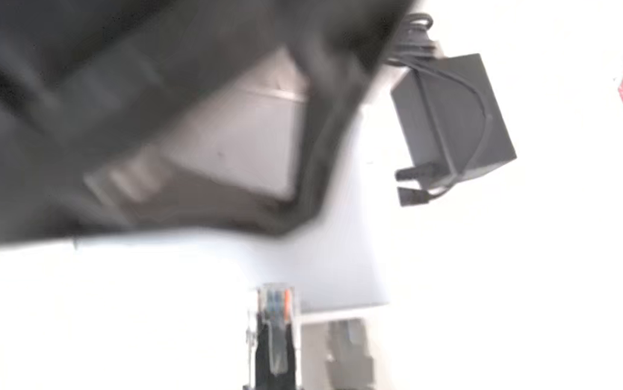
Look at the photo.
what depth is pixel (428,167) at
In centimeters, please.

Looks like 16.7 centimeters.

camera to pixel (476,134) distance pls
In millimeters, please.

168 millimeters, roughly.

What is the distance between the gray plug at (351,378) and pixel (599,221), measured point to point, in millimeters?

approx 228 millimeters

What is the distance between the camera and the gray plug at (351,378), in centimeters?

12.9 centimeters.

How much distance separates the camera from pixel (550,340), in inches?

About 8.4 inches from the camera.

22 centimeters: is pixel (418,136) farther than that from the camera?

nope

